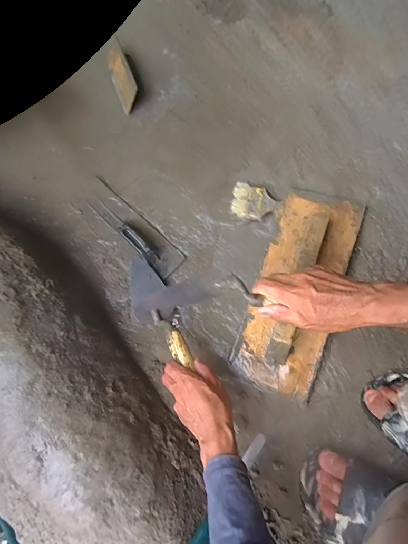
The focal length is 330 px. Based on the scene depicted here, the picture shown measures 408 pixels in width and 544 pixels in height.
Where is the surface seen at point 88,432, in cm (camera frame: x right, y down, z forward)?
(-17.0, 23.6, 47.8)

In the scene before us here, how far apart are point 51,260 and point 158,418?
39.0 cm

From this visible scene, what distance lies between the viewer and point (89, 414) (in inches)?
19.36

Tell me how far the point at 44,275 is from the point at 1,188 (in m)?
0.320

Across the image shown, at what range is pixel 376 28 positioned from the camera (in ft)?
2.146

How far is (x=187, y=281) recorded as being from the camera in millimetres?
687

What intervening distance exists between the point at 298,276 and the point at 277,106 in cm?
49.5

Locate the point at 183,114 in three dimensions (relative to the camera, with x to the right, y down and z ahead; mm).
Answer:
(-50, -375, 775)

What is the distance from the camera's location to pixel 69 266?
688 mm

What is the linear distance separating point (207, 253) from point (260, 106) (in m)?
0.367

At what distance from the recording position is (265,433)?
583 millimetres

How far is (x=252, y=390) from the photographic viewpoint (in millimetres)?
614

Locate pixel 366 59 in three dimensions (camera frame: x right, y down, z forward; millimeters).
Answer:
(333, -435, 665)

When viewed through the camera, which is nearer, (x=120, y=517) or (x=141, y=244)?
(x=120, y=517)

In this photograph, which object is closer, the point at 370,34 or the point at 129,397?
the point at 129,397

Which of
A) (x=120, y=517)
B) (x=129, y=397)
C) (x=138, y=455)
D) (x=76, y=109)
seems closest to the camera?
(x=120, y=517)

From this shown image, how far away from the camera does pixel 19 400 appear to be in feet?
1.515

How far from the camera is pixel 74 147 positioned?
761 mm

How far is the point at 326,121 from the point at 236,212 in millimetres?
277

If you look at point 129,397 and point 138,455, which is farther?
point 129,397

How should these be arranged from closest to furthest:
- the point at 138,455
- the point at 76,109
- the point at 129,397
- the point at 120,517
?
1. the point at 120,517
2. the point at 138,455
3. the point at 129,397
4. the point at 76,109

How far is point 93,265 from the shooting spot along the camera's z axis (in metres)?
0.692

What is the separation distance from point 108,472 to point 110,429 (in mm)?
56
